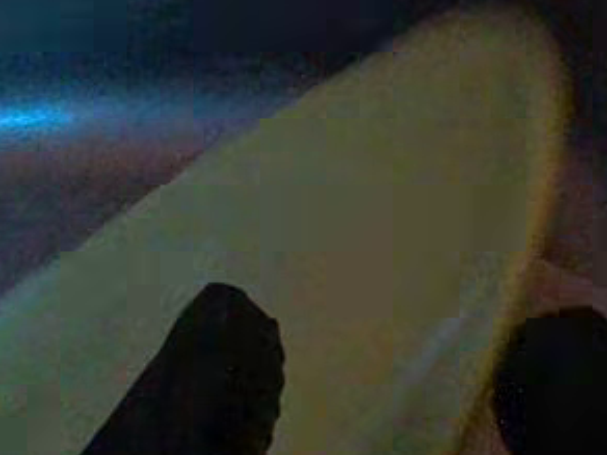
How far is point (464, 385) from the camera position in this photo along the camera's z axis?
0.318 feet

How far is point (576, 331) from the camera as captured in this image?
0.09m

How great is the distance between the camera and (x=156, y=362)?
86 millimetres

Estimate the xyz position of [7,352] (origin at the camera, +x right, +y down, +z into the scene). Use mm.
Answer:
(-85, 36, 237)

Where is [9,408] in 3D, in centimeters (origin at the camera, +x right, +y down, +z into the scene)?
(-7.9, 4.9, 22.2)

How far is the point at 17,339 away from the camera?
238 millimetres

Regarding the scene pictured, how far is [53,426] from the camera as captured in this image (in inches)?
8.29

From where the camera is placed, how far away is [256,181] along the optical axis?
8.13 inches

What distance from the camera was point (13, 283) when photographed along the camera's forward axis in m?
0.27

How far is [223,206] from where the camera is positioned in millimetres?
213

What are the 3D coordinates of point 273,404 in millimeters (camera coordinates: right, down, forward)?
(-3, 20, 95)

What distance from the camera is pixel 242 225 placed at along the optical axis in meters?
0.20
